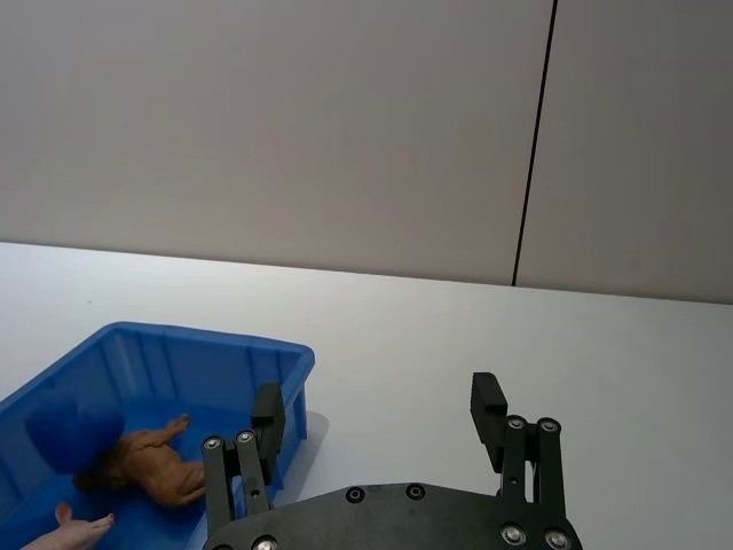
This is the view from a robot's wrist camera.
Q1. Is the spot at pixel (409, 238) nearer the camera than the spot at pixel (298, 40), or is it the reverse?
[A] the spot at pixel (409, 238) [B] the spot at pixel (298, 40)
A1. [B] the spot at pixel (298, 40)

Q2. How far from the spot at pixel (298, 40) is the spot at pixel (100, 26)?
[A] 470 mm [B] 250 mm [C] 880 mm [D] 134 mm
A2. [B] 250 mm

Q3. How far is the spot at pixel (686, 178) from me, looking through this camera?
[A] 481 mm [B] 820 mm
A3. [A] 481 mm

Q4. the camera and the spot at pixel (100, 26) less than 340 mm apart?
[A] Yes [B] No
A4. [B] No

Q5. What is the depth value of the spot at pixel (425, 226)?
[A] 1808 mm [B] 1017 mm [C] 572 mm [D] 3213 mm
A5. [C] 572 mm

